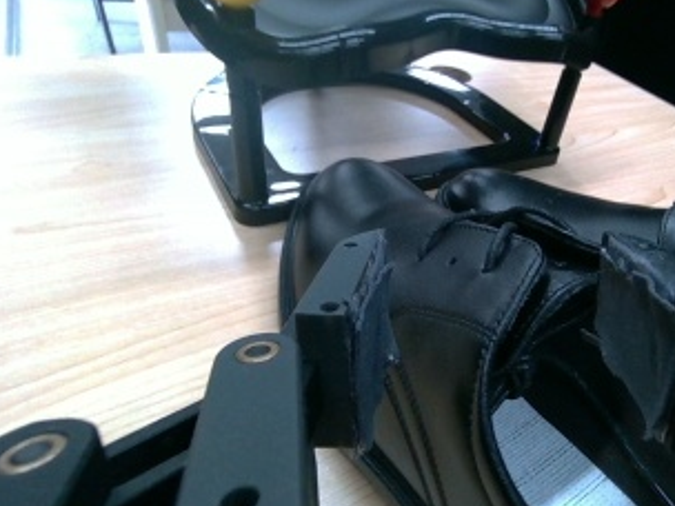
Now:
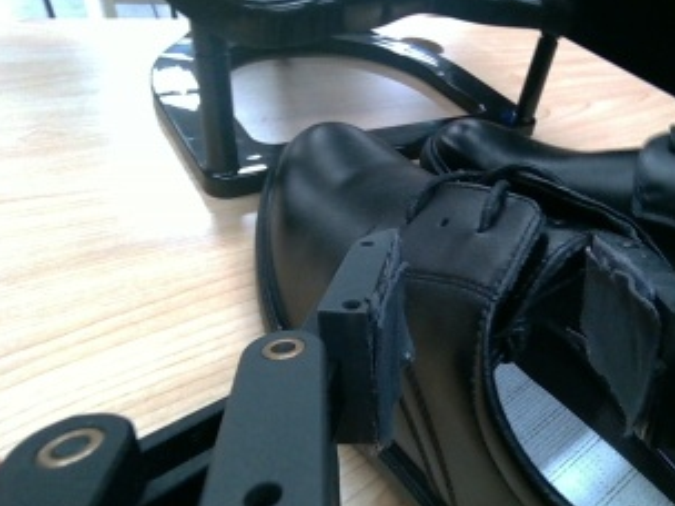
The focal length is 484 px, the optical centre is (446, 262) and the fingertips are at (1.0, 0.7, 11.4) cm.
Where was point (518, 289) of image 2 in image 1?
[517, 329]
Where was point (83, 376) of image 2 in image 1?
[116, 396]
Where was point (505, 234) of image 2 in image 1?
[507, 275]
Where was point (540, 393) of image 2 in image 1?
[546, 430]
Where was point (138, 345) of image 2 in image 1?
[167, 368]
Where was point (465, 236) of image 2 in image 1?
[470, 276]
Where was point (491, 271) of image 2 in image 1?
[492, 312]
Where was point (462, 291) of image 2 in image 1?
[464, 330]
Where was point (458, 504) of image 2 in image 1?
out of view
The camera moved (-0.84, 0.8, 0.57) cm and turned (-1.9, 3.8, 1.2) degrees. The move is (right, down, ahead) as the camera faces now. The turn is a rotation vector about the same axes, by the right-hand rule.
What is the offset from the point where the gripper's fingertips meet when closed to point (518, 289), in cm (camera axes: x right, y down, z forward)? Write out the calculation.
Match in image 1: (517, 329)
Lens distortion: small
With the camera's turn undone = (517, 329) rotated by (1.9, -3.8, -1.2) degrees = (485, 311)
Shift in x = 485 - 518 = -33 px
Pixels from centre = 485 - 446 = 39 px
Depth = (focal length * move right - pixels from centre * move ahead) / shift = (484 * (-0.84) - 39 * 0.57) / (-33) = (-406.56 - 22.23) / (-33) = -428.79 / (-33) = 13.0 cm
Right of the camera = (x - centre x) * depth / focal length = (518 - 446) * 13.0 / 484 = 1.9 cm
Down from the camera = (y - centre y) * depth / focal length = (289 - 262) * 13.0 / 484 = 0.7 cm
From the fingertips = (right, down, depth) - fingertips = (1.9, 0.7, 13.0) - (1.0, 0.7, 11.4) = (0.9, 0.0, 1.6) cm
Between the fingers? no
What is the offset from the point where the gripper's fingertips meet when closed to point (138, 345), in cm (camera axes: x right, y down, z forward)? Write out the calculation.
Match in image 1: (167, 368)
Lens distortion: small
With the camera's turn undone = (167, 368) rotated by (1.9, -3.8, -1.2) degrees = (127, 362)
Shift in y = 362 - 345 = 17 px
Pixels from centre = 362 - 262 = 100 px
Depth = (focal length * move down - pixels from centre * move ahead) / shift = (484 * 0.8 - 100 * 0.57) / 17 = (387.2 - 57) / 17 = 330.2 / 17 = 19.4 cm
Right of the camera ≈ -12.5 cm
Down from the camera ≈ 3.4 cm
From the fingertips = (right, down, depth) - fingertips = (-12.5, 3.4, 19.4) - (1.0, 0.7, 11.4) = (-13.5, 2.7, 8.0) cm
Between the fingers? no
